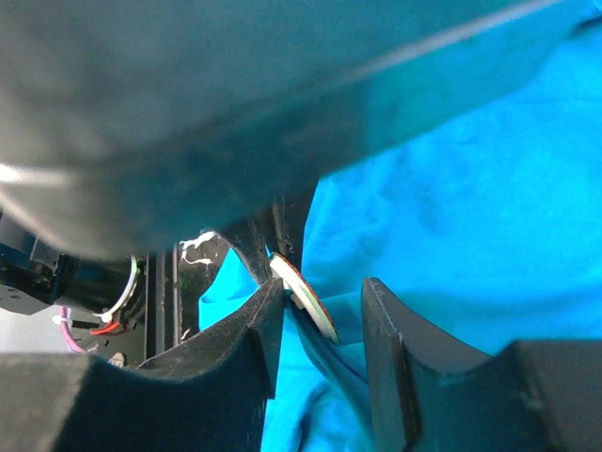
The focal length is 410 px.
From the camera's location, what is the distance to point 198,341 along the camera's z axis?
0.09 m

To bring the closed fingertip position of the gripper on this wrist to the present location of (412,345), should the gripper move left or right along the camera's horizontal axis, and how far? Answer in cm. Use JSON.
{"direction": "right", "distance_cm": 2.0}

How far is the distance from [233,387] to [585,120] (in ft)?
0.71

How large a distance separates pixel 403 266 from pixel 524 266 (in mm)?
61

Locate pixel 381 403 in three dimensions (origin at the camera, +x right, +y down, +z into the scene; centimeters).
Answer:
(2.0, 4.3, 9.7)

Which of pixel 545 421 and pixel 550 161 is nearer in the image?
pixel 545 421

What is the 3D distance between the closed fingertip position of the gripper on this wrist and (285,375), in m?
0.12

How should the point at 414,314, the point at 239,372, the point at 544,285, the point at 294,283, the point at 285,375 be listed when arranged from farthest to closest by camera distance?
the point at 285,375 > the point at 544,285 > the point at 294,283 > the point at 414,314 > the point at 239,372

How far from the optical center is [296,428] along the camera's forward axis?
0.716 feet

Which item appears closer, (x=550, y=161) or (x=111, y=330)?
(x=550, y=161)

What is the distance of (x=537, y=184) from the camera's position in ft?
0.65

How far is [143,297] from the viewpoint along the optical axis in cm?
37.4

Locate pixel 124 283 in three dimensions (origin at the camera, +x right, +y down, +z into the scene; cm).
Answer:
(-15.7, 5.2, 37.4)

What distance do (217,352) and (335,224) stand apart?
6.71 inches

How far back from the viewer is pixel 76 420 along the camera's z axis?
0.111ft

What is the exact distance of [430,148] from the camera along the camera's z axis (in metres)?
0.24

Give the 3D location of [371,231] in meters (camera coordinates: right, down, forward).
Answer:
(0.041, 0.003, 0.233)

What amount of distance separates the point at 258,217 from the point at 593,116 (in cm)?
18.1

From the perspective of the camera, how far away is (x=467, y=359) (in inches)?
2.68

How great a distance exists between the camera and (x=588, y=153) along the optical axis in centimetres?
19.0

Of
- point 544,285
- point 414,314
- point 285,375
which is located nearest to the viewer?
point 414,314

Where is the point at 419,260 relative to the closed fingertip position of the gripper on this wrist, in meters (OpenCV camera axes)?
(0.063, 0.000, 0.069)

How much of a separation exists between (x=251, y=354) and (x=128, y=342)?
1.052 ft

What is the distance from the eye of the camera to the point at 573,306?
16.9 centimetres

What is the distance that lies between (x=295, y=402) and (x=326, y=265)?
8.0 centimetres

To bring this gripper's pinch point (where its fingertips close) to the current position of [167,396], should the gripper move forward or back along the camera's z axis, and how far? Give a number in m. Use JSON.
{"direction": "back", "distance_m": 0.102}

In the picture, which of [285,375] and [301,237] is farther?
[285,375]
